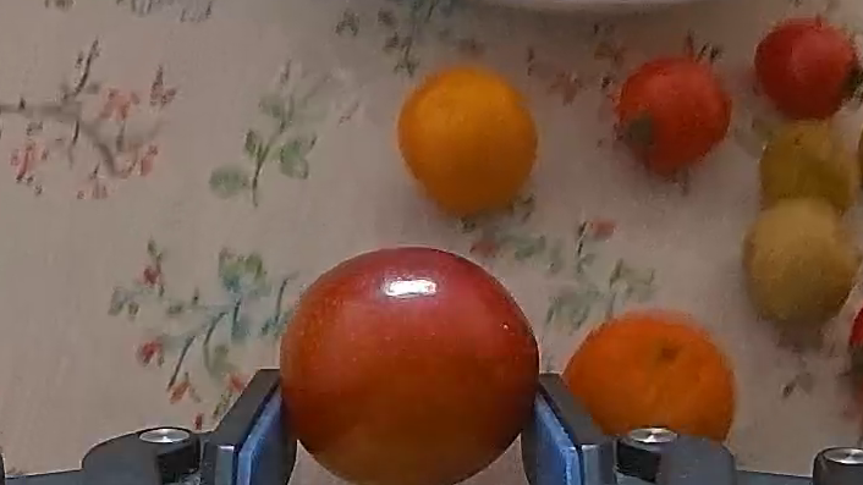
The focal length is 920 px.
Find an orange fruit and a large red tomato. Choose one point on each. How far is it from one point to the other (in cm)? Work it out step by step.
Orange fruit: pixel (467, 138), depth ≈ 20.3 cm
Large red tomato: pixel (406, 353), depth ≈ 13.0 cm
Offset across the image ≈ 3.7 cm
Depth offset = 20.3 − 13.0 = 7.3 cm
Total distance = √(offset across the image² + depth offset²) = √(3.7² + 7.3²) = 8.2 cm
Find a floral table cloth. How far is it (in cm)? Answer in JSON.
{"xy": [26, 105], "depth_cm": 24.0}
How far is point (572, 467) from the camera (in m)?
0.11
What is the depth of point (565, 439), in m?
0.12
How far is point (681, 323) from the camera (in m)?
0.17
